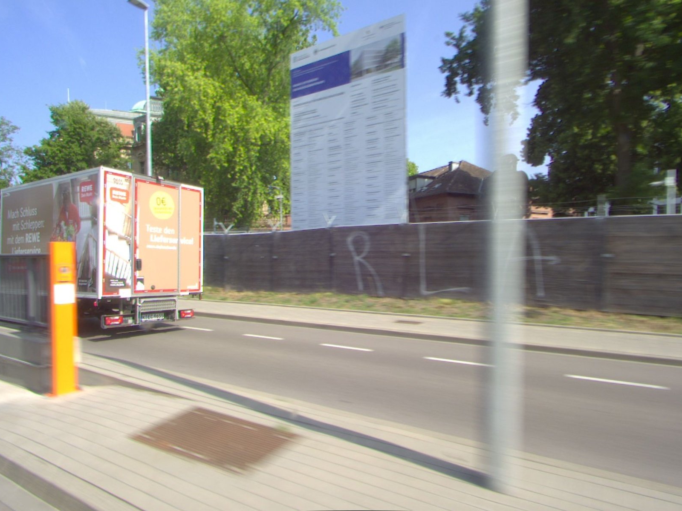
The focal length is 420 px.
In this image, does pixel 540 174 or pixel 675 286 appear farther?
pixel 540 174

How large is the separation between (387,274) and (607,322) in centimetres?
563

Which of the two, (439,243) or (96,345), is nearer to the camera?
(96,345)

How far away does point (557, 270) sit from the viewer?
9.69m

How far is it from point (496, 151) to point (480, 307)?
850 centimetres

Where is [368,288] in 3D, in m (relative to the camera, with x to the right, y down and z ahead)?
(0.85, 0.97, 12.49)

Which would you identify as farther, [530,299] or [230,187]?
[230,187]

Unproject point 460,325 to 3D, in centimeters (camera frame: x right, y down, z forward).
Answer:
(254, 144, 875)

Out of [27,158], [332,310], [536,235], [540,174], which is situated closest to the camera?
[536,235]

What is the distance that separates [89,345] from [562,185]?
2927 centimetres

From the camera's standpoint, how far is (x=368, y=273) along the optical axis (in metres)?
12.5

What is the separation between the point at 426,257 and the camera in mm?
11510

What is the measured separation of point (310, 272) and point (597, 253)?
322 inches

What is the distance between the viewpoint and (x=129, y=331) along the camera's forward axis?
28.8ft

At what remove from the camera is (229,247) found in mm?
15831

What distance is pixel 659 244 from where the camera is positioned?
8.58 metres

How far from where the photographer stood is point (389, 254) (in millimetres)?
12092

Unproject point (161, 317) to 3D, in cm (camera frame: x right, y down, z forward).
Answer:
(-341, 114, 809)

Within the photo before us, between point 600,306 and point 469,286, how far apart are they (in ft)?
9.76

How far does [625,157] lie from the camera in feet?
48.8

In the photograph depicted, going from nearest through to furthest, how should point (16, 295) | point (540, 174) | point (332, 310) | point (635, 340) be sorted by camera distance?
point (16, 295), point (635, 340), point (332, 310), point (540, 174)

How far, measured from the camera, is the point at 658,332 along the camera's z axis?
753 cm

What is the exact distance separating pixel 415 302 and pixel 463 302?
126 cm
